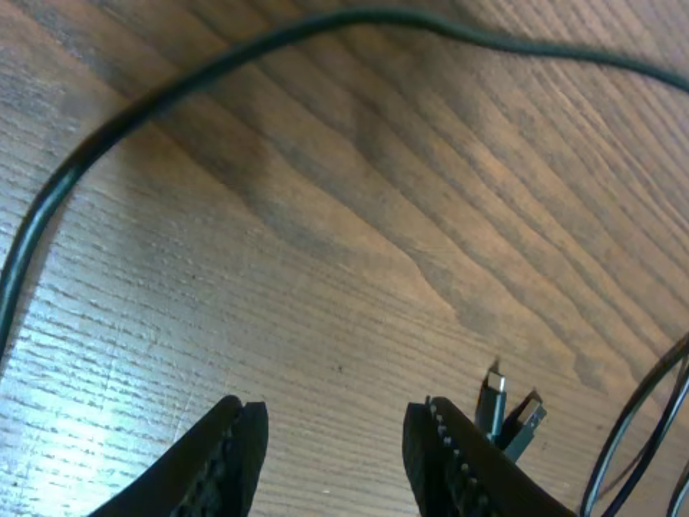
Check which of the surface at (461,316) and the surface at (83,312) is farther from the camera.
Farther: the surface at (461,316)
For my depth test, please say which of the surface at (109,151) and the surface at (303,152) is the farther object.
The surface at (303,152), by depth.
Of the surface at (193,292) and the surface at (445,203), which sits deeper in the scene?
the surface at (445,203)
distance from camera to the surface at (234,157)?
The camera is 13.4 cm from the surface at (234,157).
